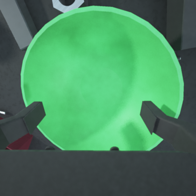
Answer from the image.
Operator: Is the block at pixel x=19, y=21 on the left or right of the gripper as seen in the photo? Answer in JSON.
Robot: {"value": "left"}
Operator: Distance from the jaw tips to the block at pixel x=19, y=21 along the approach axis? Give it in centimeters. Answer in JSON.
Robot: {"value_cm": 6.9}
